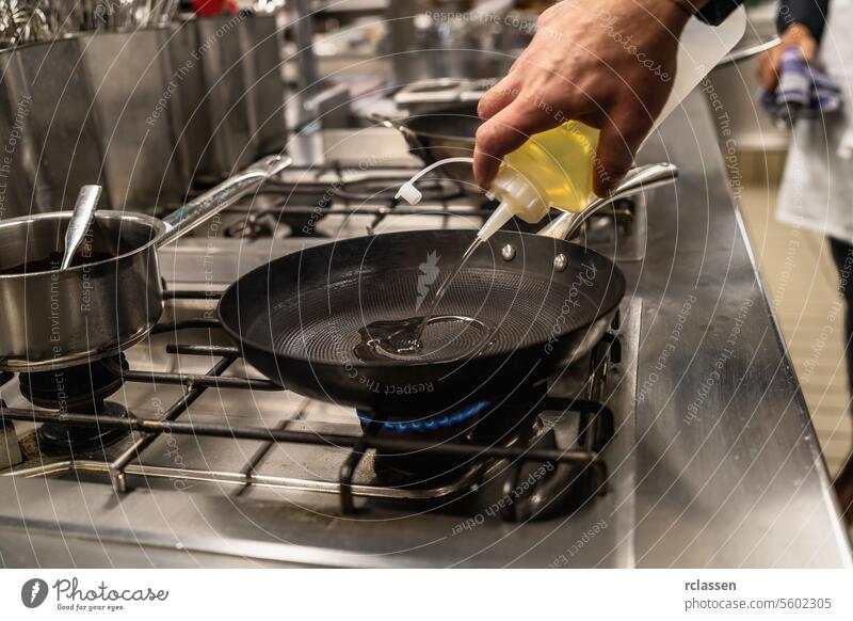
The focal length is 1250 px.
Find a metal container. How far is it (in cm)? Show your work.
Position in the image: (135, 117)
Endpoints: (121, 32), (150, 209)
Size in the image = sqrt((150 - 121)**2 + (209 - 32)**2) = 179 px
True size ~ 17.3 cm
Depth = focal length * true size / size in the image = 1250 * 17.3 / 179 = 120.8 cm
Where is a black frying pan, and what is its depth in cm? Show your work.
Position in the image: (401, 285)
Endpoints: (238, 343), (622, 282)
Size in the image = sqrt((622 - 238)**2 + (343 - 282)**2) = 389 px
True size ~ 26.9 cm
Depth = focal length * true size / size in the image = 1250 * 26.9 / 389 = 86.4 cm
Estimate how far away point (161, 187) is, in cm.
125.1
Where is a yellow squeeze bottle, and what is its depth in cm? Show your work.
Position in the image: (576, 141)
Endpoints: (477, 234), (745, 26)
Size in the image = sqrt((745 - 477)**2 + (234 - 26)**2) = 339 px
True size ~ 22.9 cm
Depth = focal length * true size / size in the image = 1250 * 22.9 / 339 = 84.4 cm
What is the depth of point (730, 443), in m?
0.799
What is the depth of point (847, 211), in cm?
176.9
